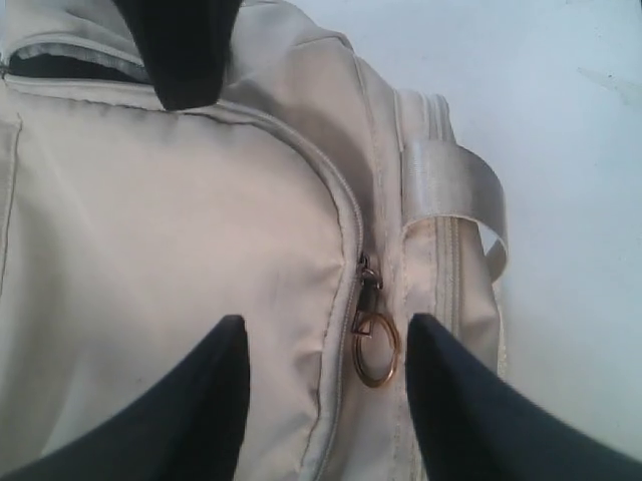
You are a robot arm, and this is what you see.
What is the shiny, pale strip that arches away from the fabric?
A webbing loop handle
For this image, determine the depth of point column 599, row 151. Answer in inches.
Approx. 13.2in
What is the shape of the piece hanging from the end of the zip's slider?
It is a round, open ring.
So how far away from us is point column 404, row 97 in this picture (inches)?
Approx. 8.9in
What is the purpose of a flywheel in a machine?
A flywheel stores rotational energy and helps to keep the machine's speed steady.
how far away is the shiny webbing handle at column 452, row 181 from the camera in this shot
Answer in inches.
Approx. 8.0in
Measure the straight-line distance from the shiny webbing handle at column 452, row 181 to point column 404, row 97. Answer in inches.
Approx. 1.9in
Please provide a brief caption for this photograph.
Gripper above a beige fabric bag
